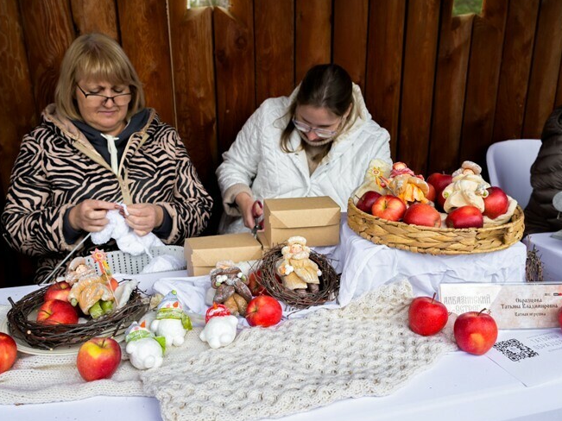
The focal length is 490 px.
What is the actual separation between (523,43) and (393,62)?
771 millimetres

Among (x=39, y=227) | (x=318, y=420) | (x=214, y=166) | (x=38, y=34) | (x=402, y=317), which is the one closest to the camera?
(x=318, y=420)

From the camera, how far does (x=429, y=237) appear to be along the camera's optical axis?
3.67 feet

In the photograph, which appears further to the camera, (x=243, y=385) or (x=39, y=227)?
(x=39, y=227)

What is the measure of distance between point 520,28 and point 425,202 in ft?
6.21

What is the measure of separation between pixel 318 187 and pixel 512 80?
1.43 meters

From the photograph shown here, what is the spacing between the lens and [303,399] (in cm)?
85

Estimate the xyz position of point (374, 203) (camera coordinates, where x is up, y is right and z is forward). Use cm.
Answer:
(2, 24, 124)

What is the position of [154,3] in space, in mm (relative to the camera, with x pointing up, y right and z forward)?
(858, -522, 2015)

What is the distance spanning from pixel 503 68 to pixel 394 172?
67.8 inches

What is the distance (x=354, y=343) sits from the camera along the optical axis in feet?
3.42

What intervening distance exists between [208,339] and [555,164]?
170 centimetres

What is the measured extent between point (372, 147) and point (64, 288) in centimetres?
137

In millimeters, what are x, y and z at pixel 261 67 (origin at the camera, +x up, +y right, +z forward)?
(662, -93, 2269)

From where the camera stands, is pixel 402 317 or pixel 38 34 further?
pixel 38 34

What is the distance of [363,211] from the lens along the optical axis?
125cm

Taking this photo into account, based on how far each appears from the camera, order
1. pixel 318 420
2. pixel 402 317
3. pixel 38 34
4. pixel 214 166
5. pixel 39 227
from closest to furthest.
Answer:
1. pixel 318 420
2. pixel 402 317
3. pixel 39 227
4. pixel 38 34
5. pixel 214 166

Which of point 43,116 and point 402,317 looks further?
point 43,116

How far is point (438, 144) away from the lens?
269 cm

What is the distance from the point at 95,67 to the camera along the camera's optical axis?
163 cm

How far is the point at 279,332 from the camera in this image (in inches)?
42.1

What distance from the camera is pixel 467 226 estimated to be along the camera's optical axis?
1135 millimetres

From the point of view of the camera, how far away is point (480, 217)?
1143mm
